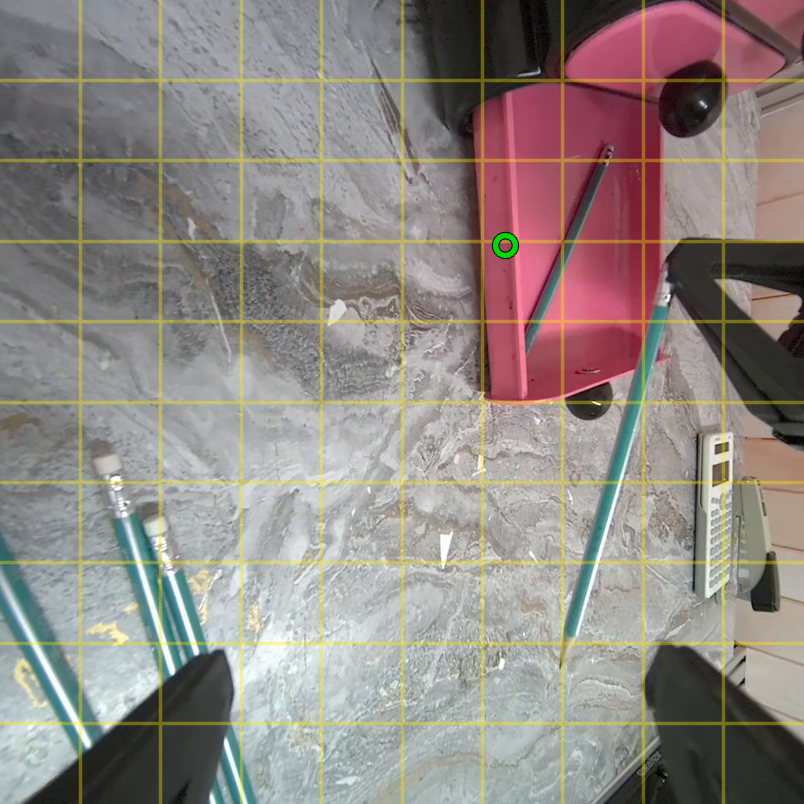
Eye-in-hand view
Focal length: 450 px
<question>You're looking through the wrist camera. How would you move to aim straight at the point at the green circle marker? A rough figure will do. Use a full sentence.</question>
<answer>The sideways and vertical offset from the gripper's axis to the point at the green circle marker is 3 cm to the right and 6 cm up.</answer>
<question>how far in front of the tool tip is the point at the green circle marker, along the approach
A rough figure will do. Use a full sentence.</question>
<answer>Ignoring sideways offset, the point at the green circle marker is ahead of the fingertips along the approach axis by 17 cm.</answer>
